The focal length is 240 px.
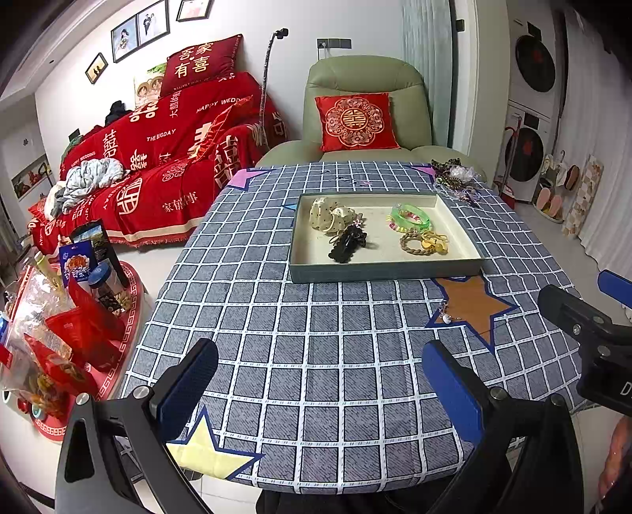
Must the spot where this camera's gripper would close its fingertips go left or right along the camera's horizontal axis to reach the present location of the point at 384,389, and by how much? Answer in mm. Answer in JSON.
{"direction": "right", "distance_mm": 69}

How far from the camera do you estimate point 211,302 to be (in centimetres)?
32.7

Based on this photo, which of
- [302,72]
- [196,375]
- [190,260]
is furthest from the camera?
[302,72]

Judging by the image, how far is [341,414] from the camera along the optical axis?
0.694 feet

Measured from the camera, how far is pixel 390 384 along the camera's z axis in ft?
0.755

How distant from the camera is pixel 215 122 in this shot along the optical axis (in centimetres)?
102.9

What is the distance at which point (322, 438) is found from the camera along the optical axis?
0.637 feet

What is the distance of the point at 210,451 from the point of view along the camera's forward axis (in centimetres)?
17.8

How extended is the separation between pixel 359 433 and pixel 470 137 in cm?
154.0

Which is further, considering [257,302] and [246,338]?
[257,302]

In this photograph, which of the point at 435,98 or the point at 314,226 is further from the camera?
the point at 435,98

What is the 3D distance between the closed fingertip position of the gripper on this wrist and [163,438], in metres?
0.095

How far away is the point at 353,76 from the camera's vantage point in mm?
1122

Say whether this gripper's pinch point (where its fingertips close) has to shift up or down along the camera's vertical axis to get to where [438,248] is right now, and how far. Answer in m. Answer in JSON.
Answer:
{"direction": "up", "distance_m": 0.070}

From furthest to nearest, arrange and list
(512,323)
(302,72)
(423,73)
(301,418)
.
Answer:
(302,72) > (423,73) > (512,323) > (301,418)

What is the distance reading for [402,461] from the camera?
0.168 metres

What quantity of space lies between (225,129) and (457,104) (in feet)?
4.518

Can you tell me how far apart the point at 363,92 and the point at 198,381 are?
157.7 cm

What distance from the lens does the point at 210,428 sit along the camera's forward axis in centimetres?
19.7

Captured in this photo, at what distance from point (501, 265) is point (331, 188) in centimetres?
41.0

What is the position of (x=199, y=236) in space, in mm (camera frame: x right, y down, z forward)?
(-240, -68, 447)

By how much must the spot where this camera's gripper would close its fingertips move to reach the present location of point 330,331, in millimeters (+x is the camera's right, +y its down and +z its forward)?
(14, 38, 155)

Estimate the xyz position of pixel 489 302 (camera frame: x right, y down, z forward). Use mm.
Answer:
(249, 47, 290)

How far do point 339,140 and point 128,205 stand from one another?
131.2 centimetres

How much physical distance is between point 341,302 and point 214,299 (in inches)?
7.15

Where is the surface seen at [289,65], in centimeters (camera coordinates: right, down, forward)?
(-21.9, -154.1, 134.2)
